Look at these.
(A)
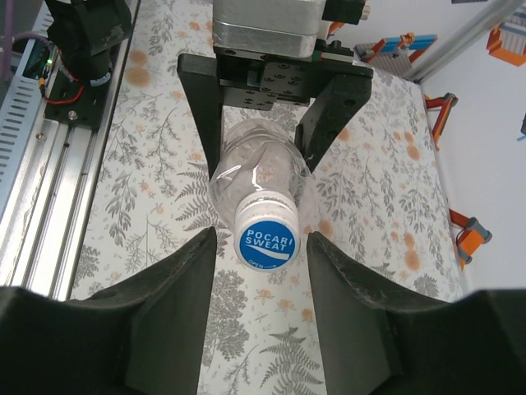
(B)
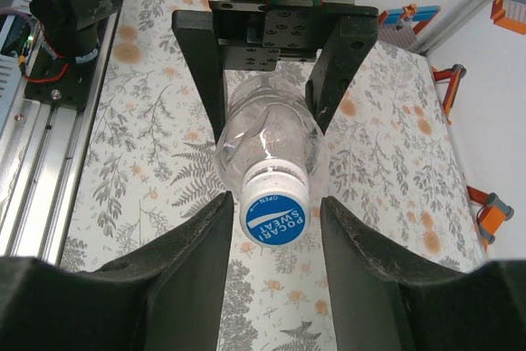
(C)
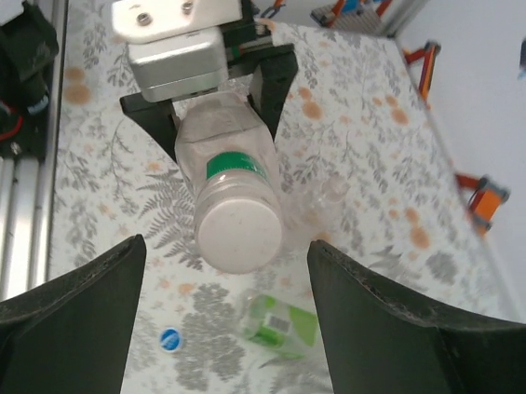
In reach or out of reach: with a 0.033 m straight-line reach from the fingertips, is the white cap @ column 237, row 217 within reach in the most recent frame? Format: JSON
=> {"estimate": true}
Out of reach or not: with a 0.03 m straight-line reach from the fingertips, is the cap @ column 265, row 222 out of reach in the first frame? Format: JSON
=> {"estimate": false}
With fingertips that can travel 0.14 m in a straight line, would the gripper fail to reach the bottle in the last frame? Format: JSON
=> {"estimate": false}
